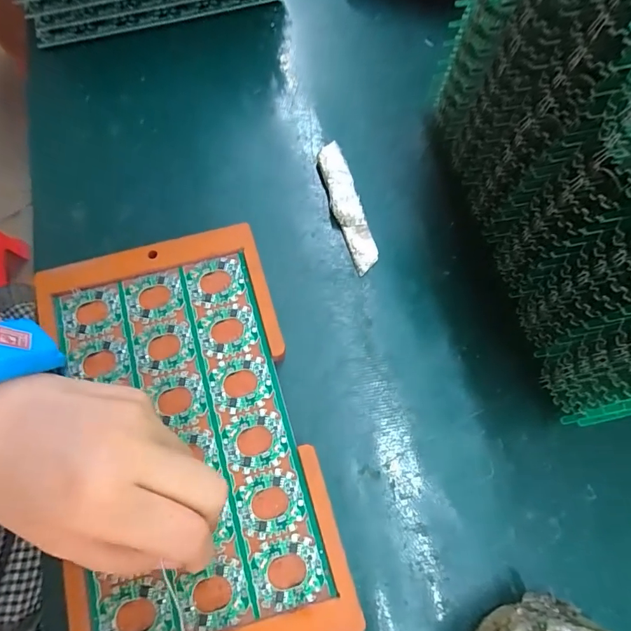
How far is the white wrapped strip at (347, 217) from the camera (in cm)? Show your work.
Edge pixels: (324, 145), (368, 271)
Real size ≈ 9.2 cm
Size in the image = √((368 − 324)² + (271 − 145)²) = 133 px
Focal length ≈ 430 px
Distance = focal length × real size ÷ size in the image = 430 × 9.2 ÷ 133 = 29.7 cm
